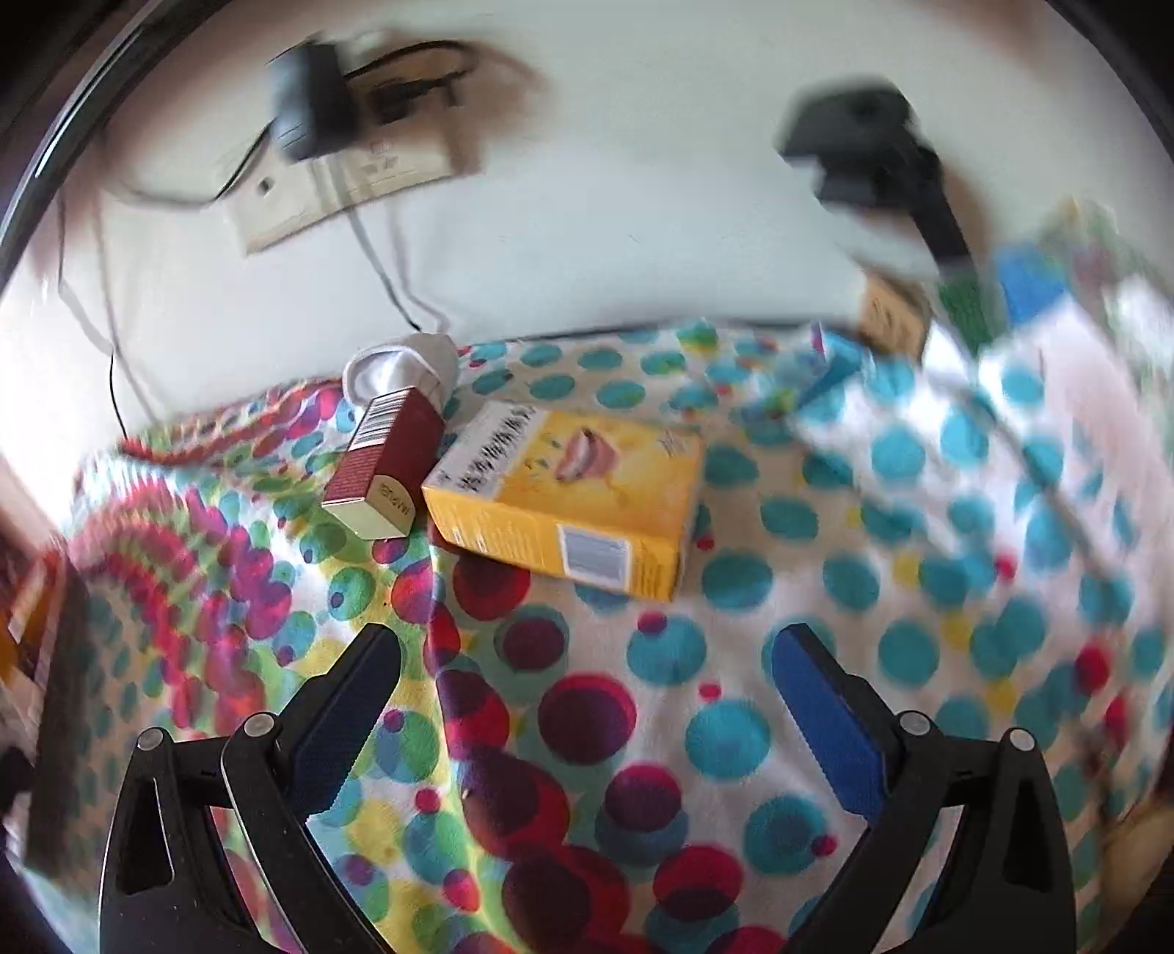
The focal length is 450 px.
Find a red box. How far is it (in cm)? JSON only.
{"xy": [386, 466], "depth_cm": 16.9}
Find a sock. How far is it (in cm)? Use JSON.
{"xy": [400, 366], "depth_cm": 20.0}
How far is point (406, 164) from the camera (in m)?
0.195
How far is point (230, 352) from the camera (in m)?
0.285
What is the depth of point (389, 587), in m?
0.166
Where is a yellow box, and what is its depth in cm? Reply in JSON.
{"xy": [573, 500], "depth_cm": 13.5}
